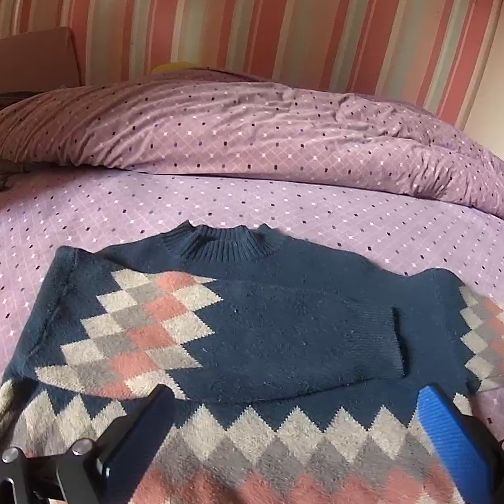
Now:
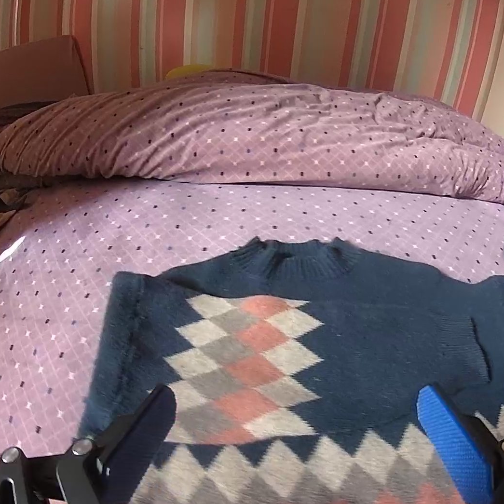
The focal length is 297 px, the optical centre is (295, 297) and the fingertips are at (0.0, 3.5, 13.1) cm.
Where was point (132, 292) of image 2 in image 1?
[67, 263]
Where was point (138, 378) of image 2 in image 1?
[56, 335]
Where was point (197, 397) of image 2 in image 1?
[96, 354]
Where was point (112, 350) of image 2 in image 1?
[40, 311]
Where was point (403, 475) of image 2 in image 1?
[278, 460]
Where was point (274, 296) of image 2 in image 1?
[185, 273]
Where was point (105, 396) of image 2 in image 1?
[27, 346]
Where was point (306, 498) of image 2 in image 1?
[172, 461]
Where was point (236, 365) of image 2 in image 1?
[136, 330]
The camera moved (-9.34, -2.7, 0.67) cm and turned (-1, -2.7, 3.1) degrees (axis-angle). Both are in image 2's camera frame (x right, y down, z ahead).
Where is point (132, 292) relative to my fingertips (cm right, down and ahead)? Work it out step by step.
In image 1: (67, 263)
Lens distortion: too large to triangulate
Depth by eye ~ 30.1 cm
Right of the camera ~ -18.5 cm
Down from the camera ~ -0.6 cm
Offset = (right, down, depth) - fingertips = (-18.5, -0.6, 30.1) - (0.0, 3.5, 13.1) = (-18.5, -4.1, 17.0) cm
Between the fingers? no
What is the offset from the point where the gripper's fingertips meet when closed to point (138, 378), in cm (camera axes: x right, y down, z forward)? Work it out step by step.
In image 1: (56, 335)
Lens distortion: too large to triangulate
Depth by eye ~ 24.3 cm
Right of the camera ~ -14.7 cm
Down from the camera ~ 7.6 cm
Offset = (right, down, depth) - fingertips = (-14.7, 7.6, 24.3) - (0.0, 3.5, 13.1) = (-14.7, 4.1, 11.2) cm
Between the fingers? no
